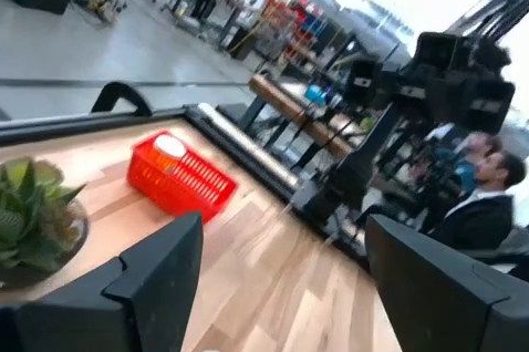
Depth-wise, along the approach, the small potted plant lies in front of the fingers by 11 cm.
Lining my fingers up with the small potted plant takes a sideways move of 18 cm to the left.
